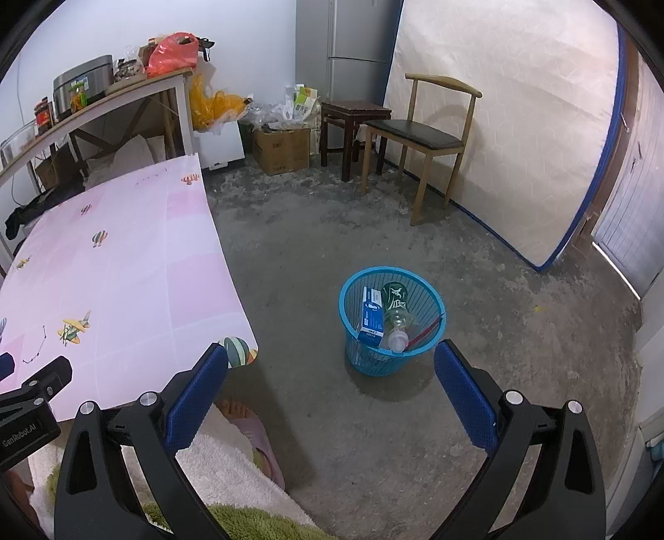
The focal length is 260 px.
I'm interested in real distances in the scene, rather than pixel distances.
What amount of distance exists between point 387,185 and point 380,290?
100.5cm

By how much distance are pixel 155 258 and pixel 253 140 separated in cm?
153.0

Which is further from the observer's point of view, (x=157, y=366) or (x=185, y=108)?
(x=185, y=108)

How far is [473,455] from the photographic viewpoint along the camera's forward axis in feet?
1.565

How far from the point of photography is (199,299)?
22.5cm

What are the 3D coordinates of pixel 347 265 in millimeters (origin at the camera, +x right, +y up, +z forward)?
(69, 37, 954)

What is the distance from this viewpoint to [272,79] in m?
1.658

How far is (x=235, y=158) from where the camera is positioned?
1496 mm

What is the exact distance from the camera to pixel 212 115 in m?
1.331

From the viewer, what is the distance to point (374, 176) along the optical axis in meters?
1.510

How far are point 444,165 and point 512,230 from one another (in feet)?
1.812

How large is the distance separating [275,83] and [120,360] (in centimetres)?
230.1

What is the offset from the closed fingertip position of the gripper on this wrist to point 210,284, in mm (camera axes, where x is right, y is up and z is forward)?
(-122, 28, 112)

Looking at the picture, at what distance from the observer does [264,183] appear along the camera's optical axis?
1.398m

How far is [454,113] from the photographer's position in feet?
3.566

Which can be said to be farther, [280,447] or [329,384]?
[329,384]

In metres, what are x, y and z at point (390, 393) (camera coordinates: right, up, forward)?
(0.168, -0.318, 0.624)

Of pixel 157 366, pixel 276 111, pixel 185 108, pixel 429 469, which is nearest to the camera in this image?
pixel 157 366

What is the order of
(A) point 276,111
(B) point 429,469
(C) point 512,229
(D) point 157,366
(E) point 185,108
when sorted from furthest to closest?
(A) point 276,111 → (C) point 512,229 → (E) point 185,108 → (B) point 429,469 → (D) point 157,366

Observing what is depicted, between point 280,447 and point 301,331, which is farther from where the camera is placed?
point 301,331

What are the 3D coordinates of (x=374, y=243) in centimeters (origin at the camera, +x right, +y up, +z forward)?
(19.3, 13.2, 104.8)

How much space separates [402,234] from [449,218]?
361mm

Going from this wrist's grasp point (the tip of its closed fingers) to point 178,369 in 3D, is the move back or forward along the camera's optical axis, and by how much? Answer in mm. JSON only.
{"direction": "forward", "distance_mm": 43}

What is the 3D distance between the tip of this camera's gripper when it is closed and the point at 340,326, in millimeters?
653

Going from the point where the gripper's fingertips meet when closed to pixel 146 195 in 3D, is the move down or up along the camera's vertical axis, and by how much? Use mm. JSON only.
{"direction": "up", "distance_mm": 188}

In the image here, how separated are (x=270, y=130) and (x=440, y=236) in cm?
113.0

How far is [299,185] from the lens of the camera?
4.562ft
